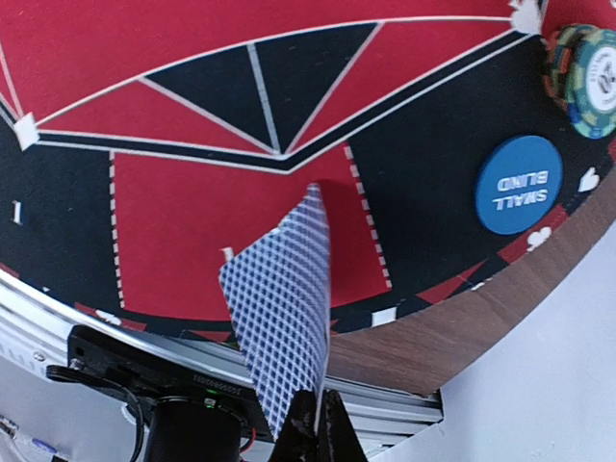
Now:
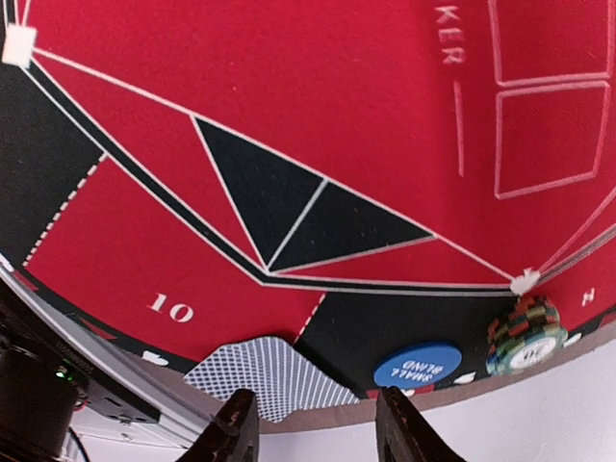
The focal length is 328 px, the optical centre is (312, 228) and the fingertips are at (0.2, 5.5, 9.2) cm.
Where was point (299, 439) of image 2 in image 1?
[483, 372]
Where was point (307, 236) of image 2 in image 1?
[280, 97]
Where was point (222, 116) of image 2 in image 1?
[157, 61]
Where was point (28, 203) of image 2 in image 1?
[92, 240]
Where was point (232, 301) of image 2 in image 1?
[280, 210]
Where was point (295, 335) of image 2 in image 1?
[363, 214]
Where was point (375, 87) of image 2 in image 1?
out of view
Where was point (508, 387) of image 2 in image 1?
out of view
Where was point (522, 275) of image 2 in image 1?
[515, 11]
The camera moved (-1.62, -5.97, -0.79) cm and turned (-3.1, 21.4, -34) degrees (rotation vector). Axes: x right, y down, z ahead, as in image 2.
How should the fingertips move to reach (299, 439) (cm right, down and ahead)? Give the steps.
In image 1: (483, 372)
Lens distortion: too large to triangulate
Depth by eye ~ 25.1 cm
Right of the camera ~ -1.1 cm
Down from the camera ~ 18.9 cm
Offset = (right, down, depth) - fingertips = (-1.1, 18.9, 25.1) - (0.2, 5.5, 9.2) = (-1.3, 13.4, 15.9) cm
Between the fingers? no
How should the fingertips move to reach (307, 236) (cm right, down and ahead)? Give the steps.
In image 1: (280, 97)
Lens distortion: small
Without the rotation = (280, 97) rotated by (3.1, -21.4, 34) degrees = (247, 35)
Parallax in y = 35 - 236 = -201 px
Pixels from centre = 35 - 228 = -193 px
Depth = (focal length * move down - pixels from centre * move ahead) / parallax = (328 * (-5.97) - (-193) * (-0.79)) / (-201) = (-1958.16 - 152.47) / (-201) = -2110.63 / (-201) = 10.5 cm
Right of the camera = (x - centre x) * depth / focal length = (307 - 312) * 10.5 / 328 = -0.2 cm
Down from the camera = (y - centre y) * depth / focal length = (236 - 228) * 10.5 / 328 = 0.3 cm
Offset = (right, down, depth) - fingertips = (-0.2, 0.3, 10.5) - (0.2, 5.5, 9.2) = (-0.4, -5.2, 1.3) cm
Between the fingers? no
